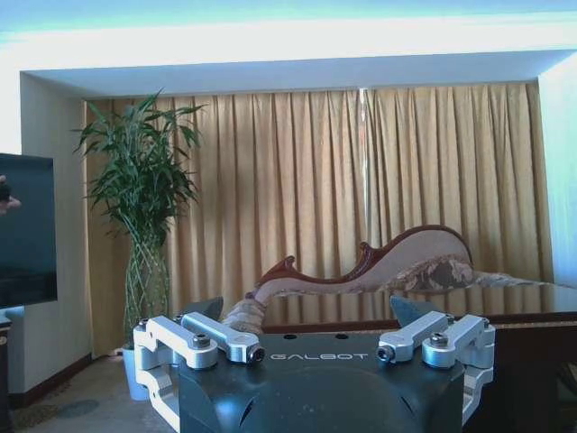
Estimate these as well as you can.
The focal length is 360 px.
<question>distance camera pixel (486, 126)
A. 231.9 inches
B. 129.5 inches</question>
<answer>B.</answer>
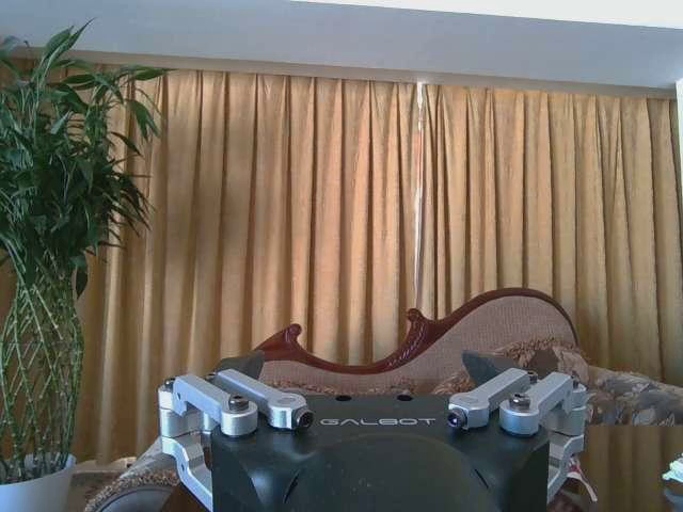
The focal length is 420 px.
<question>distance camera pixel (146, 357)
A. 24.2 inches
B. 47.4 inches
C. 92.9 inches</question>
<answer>C.</answer>
